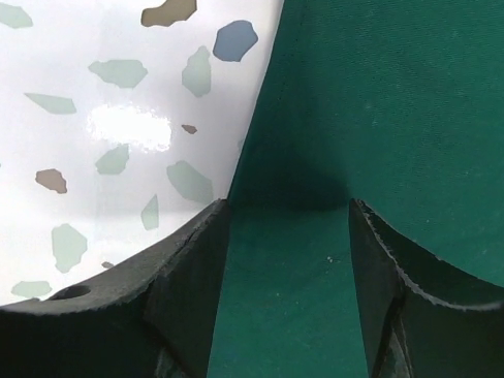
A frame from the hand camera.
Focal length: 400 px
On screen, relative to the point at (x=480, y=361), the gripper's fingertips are higher.
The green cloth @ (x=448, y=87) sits 7.3 centimetres from the gripper's fingertips.
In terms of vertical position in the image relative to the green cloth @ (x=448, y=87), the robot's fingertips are further down.
